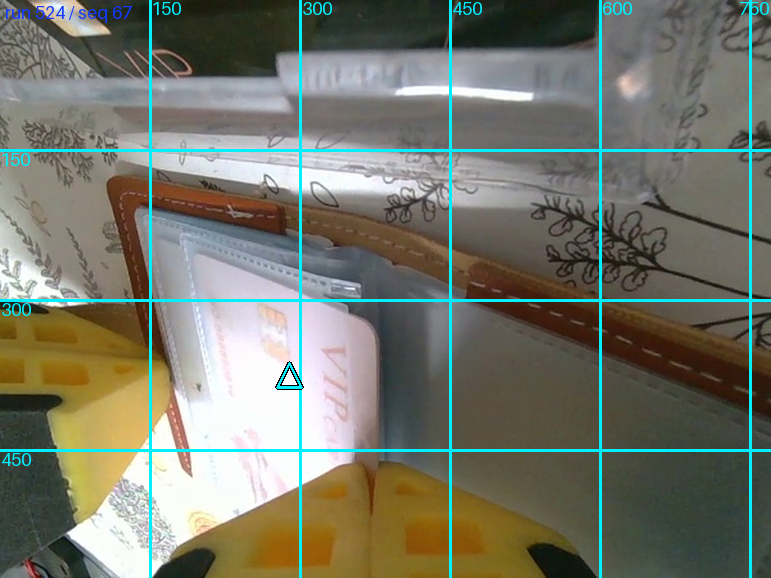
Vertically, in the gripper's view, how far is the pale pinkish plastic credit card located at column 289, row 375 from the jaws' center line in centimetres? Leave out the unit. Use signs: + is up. +1.3
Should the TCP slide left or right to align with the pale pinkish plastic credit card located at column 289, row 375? left
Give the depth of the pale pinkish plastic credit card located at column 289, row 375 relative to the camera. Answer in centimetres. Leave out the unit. 10.5
